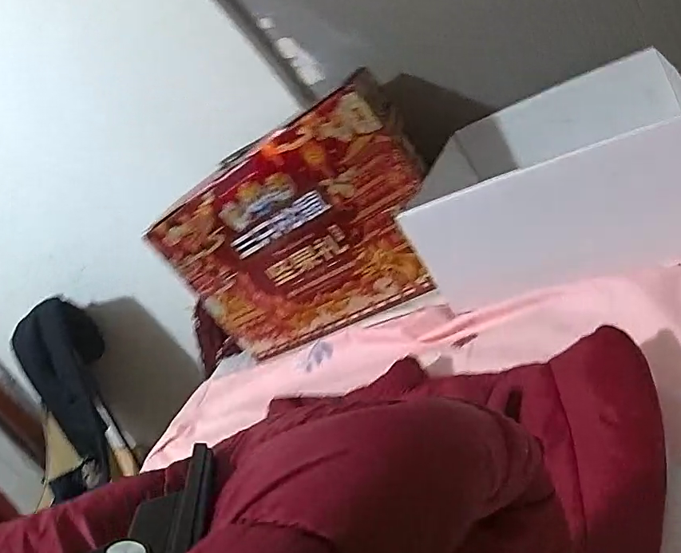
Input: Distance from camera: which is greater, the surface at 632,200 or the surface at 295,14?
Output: surface at 295,14
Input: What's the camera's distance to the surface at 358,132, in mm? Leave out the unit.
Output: 580
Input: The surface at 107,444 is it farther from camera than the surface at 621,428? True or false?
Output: true
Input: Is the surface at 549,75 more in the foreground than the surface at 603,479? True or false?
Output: false
